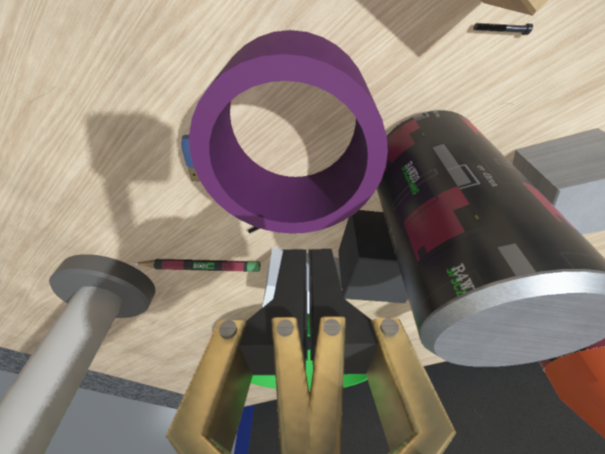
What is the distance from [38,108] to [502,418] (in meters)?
0.623

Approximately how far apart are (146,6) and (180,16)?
0.60 inches

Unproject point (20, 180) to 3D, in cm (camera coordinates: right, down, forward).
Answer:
(-20.6, -3.4, 20.2)

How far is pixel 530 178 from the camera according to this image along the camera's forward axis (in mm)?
167

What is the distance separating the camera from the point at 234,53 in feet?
0.468

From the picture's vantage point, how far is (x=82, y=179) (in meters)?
0.200

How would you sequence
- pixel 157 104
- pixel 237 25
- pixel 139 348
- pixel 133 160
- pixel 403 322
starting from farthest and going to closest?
pixel 139 348 > pixel 403 322 > pixel 133 160 > pixel 157 104 > pixel 237 25

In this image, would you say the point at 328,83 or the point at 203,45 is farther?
the point at 203,45

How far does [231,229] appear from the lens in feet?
0.763

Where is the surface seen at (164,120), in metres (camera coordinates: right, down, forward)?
(-0.084, -0.065, 0.168)

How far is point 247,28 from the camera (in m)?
0.135

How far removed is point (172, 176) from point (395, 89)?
0.157m

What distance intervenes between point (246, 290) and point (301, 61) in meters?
0.243

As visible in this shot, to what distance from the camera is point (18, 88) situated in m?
0.157

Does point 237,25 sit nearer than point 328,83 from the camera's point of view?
No

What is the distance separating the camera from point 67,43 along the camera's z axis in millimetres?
142

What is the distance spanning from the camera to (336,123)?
0.167m
